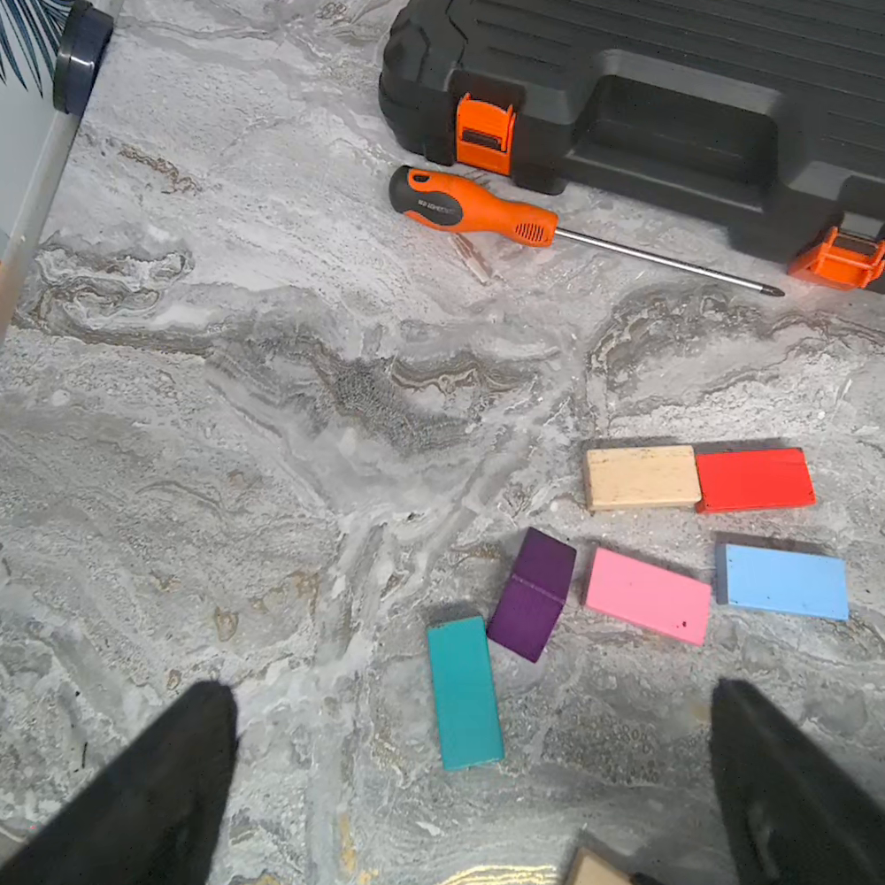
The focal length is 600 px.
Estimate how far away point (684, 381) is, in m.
0.36
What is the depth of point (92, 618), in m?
0.32
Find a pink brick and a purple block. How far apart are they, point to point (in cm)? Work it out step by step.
Pink brick: pixel (637, 592), depth ~ 30.3 cm
Purple block: pixel (536, 588), depth ~ 29.2 cm
Difference across the image ~ 5.3 cm
Depth difference = 30.3 - 29.2 = 1.1 cm
Straight-line distance = sqrt(difference across the image**2 + depth difference**2) = sqrt(5.3**2 + 1.1**2) = 5.4 cm
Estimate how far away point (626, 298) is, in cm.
37.9
